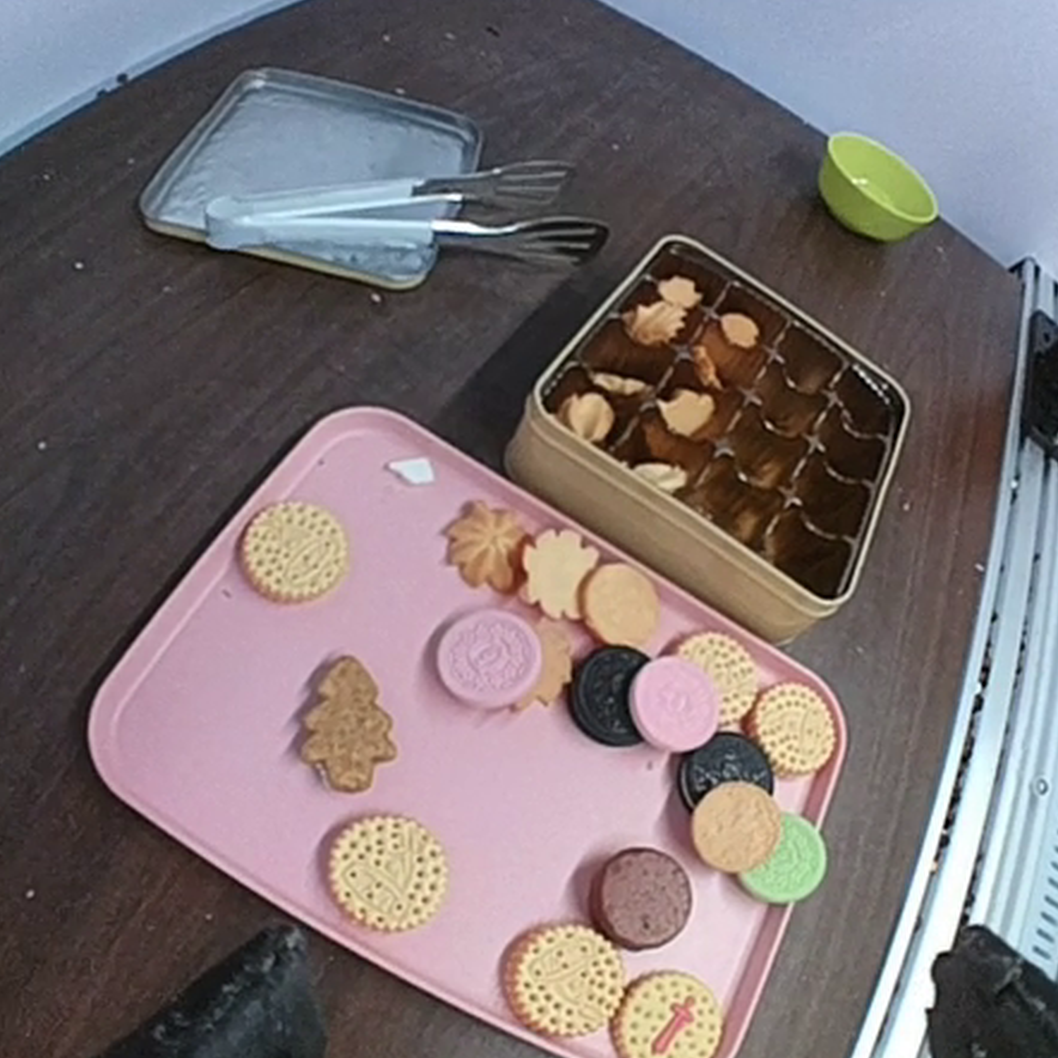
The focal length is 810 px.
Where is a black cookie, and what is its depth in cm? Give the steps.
Location: (602, 683)
Edges: (603, 742), (611, 647)
Size in pixels = sqrt((611 - 603)^2 + (742 - 647)^2) = 95 px
Real size: about 4.4 cm
Depth = focal length * real size / size in pixels = 810 * 4.4 / 95 = 37.5 cm
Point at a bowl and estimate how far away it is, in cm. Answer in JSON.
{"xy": [867, 166], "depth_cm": 64.2}
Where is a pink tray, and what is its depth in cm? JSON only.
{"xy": [527, 803], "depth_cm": 33.4}
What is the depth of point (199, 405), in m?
0.360
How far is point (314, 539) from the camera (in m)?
0.340
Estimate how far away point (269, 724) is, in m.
0.308
